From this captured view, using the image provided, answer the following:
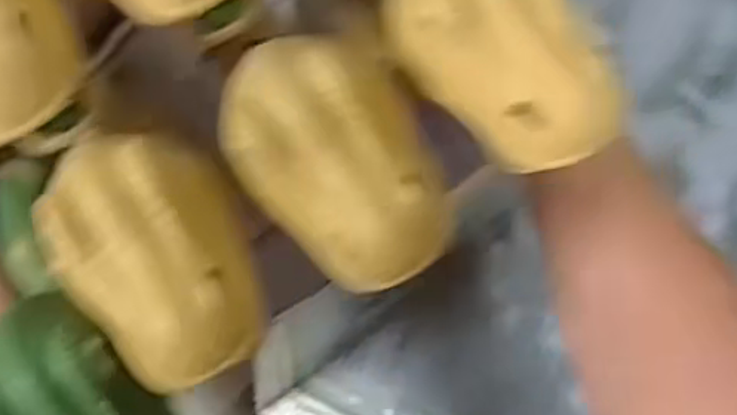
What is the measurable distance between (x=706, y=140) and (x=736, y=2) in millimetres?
94

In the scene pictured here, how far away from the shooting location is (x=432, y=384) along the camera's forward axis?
538mm

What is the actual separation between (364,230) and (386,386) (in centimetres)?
34.5

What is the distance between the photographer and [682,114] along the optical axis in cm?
55.8

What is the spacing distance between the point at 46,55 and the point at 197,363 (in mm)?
83

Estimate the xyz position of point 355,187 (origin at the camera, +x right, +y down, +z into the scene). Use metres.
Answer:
(-0.003, -0.005, 0.213)

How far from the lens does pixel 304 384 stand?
21.57 inches

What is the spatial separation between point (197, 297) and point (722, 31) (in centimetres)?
47.0

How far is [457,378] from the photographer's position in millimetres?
538

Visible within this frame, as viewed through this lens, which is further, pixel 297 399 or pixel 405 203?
pixel 297 399

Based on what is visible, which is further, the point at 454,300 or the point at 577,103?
the point at 454,300

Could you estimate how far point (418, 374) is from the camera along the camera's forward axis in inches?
21.22

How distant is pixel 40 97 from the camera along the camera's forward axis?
21.1 cm

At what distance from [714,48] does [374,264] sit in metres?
0.427

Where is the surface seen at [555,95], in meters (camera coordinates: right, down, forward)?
(0.046, -0.027, 0.209)

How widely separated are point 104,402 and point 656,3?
0.481 m

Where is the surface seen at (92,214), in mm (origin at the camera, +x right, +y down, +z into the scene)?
(-68, 2, 211)

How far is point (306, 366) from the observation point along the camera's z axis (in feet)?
1.799

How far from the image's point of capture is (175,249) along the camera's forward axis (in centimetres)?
21.0

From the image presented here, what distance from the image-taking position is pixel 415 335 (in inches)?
21.30
